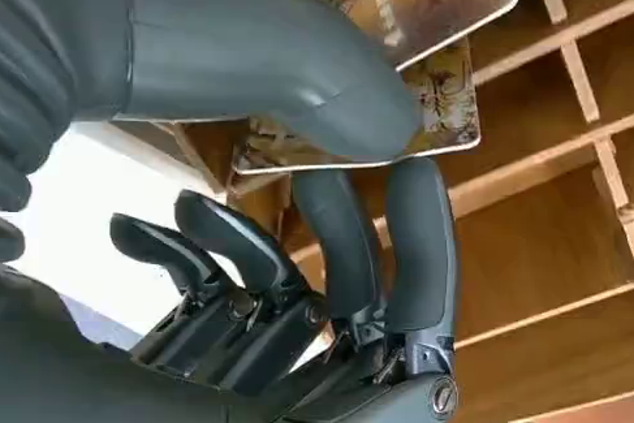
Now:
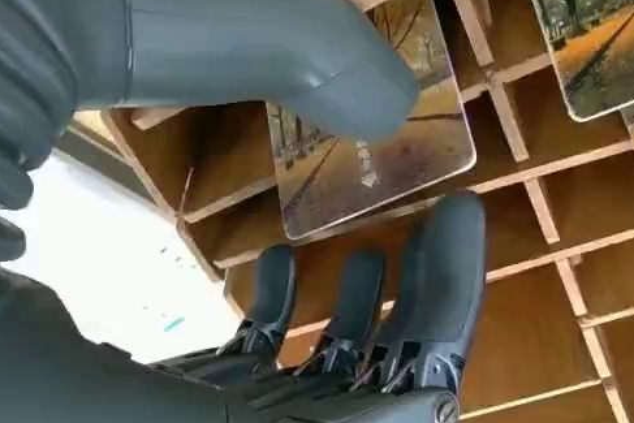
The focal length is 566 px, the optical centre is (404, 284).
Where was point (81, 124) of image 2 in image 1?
hidden
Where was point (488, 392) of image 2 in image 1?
[519, 305]
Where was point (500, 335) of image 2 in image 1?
[528, 246]
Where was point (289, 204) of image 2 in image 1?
hidden
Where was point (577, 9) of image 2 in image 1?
out of view
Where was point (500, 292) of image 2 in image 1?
[526, 202]
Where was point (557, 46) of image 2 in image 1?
out of view
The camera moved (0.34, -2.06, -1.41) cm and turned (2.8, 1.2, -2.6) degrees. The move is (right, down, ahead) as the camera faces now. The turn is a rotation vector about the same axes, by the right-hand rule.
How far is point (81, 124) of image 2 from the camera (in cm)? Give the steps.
Match in image 1: hidden, so can't triangulate
Depth by eye ≈ 23.2 cm
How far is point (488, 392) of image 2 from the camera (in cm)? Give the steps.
Match in image 1: (519, 305)
Lens distortion: small
Corrected for the turn = (519, 305) rotated by (-2.8, -1.2, 2.6) degrees = (505, 338)
Shift in y = 338 - 392 = -54 px
Pixels from centre = 338 - 284 = 54 px
Depth = (focal length * move down - pixels from centre * move ahead) / shift = (566 * (-2.06) - 54 * (-1.41)) / (-54) = (-1165.96 - (-76.14)) / (-54) = -1089.82 / (-54) = 20.2 cm
